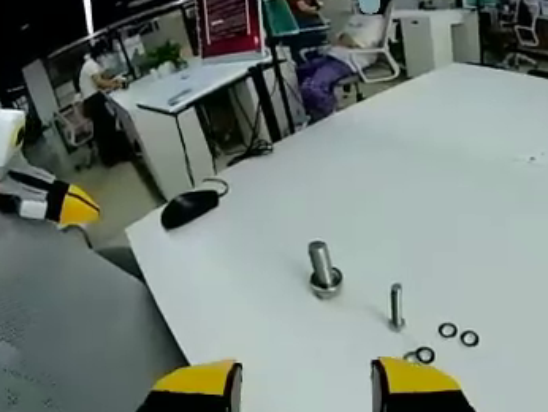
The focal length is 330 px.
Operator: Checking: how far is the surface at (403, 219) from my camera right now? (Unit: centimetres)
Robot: 42 centimetres or so.
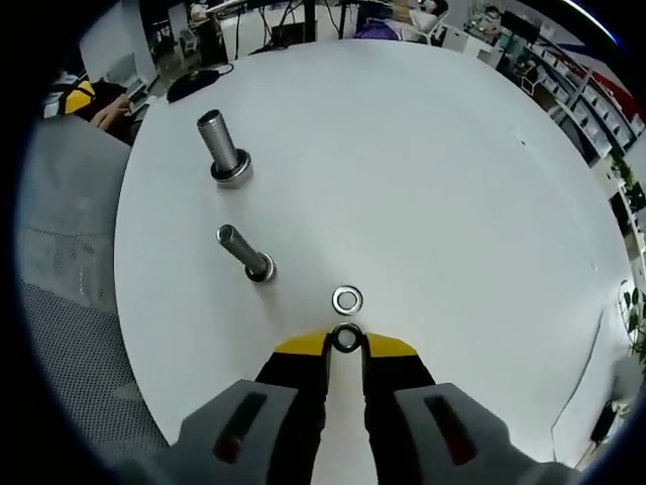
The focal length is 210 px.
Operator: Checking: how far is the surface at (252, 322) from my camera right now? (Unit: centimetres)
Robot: 12 centimetres or so.
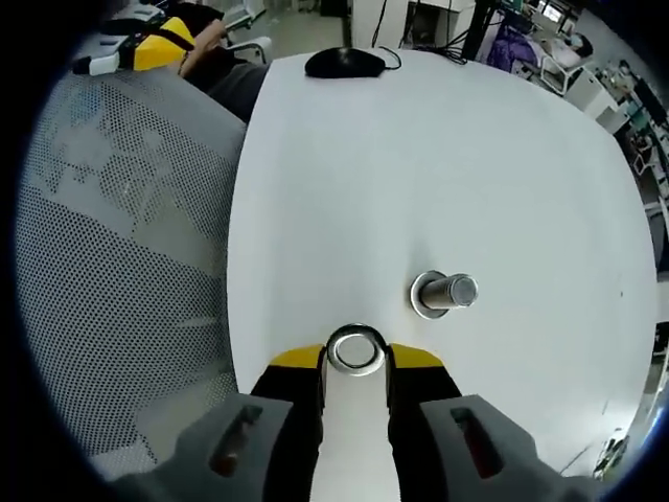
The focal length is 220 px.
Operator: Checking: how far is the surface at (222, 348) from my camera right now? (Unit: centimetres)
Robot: 18 centimetres or so.
